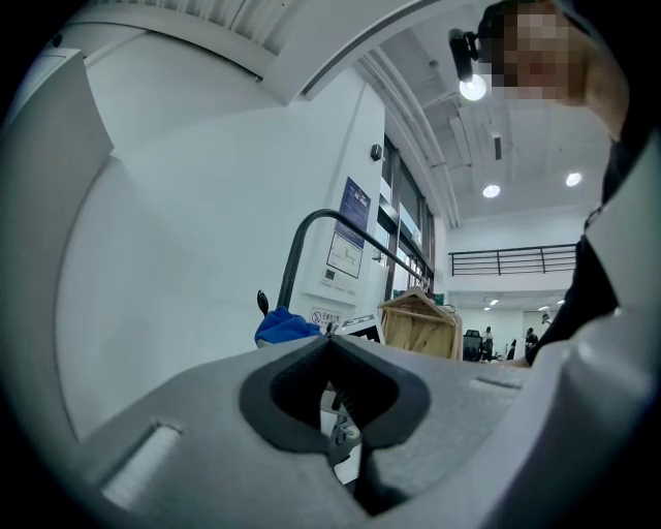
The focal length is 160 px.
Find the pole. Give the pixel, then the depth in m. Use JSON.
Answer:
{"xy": [298, 239], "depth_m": 0.319}

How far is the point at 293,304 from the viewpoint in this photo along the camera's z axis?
2.482 ft

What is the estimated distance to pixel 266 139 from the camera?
65.4 cm

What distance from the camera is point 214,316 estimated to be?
1.670ft

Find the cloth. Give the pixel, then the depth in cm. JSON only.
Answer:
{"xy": [284, 328], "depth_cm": 22.0}

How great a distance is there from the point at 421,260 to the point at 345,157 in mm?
2677

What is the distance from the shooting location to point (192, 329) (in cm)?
44.7

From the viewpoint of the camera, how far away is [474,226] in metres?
3.986

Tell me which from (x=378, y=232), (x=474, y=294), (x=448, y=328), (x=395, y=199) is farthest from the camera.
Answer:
(x=474, y=294)

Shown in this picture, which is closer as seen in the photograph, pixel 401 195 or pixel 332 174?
pixel 332 174

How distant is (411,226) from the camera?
2823 millimetres

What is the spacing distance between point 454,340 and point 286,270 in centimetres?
85.5

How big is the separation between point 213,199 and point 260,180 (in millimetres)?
240

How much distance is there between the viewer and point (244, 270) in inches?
23.81

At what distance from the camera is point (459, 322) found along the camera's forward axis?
25.74 inches

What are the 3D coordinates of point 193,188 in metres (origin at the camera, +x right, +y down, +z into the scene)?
(-0.529, -0.287, 0.450)

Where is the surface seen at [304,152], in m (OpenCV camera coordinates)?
(-0.161, -0.664, 0.813)

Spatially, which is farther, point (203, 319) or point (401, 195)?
point (401, 195)

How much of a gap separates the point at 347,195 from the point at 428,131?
303.9 cm
